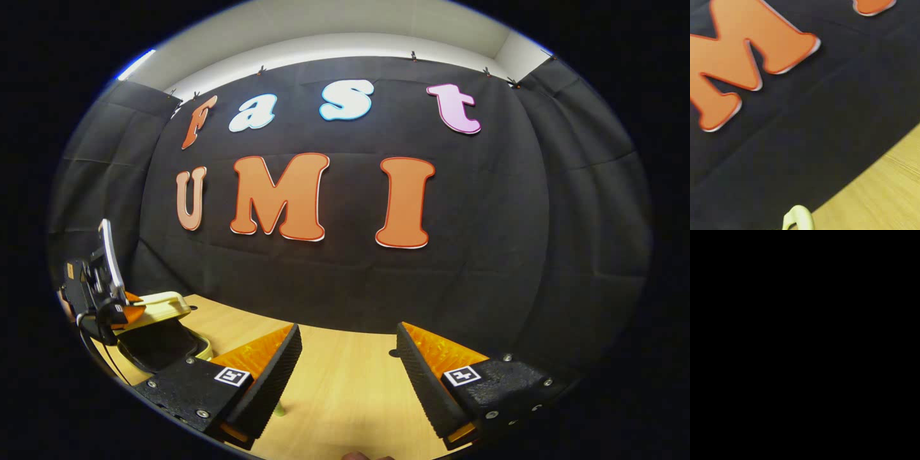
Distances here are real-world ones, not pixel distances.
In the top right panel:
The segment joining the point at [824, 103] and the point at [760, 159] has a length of 22.5 centimetres.
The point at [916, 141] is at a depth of 54.7 centimetres.
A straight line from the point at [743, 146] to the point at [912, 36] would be 58.5 centimetres long.
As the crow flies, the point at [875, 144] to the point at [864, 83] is 18.7 centimetres.
